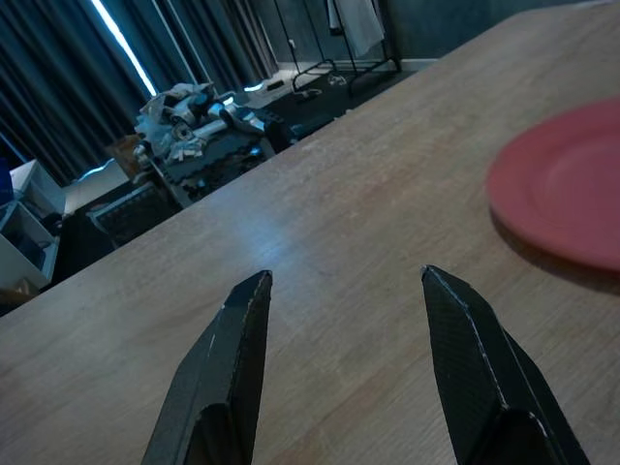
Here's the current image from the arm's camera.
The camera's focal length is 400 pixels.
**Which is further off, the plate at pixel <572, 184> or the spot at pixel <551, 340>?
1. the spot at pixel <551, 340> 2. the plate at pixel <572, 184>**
2. the plate at pixel <572, 184>

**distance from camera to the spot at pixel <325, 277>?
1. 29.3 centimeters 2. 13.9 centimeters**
1. 29.3 centimeters

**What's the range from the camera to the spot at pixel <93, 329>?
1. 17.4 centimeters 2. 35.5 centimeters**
2. 35.5 centimeters

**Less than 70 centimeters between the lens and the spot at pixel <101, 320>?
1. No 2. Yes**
2. Yes

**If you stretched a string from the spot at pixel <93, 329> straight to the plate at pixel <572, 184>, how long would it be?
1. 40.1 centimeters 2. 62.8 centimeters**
1. 40.1 centimeters

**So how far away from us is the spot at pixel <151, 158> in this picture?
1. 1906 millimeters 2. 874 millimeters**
1. 1906 millimeters

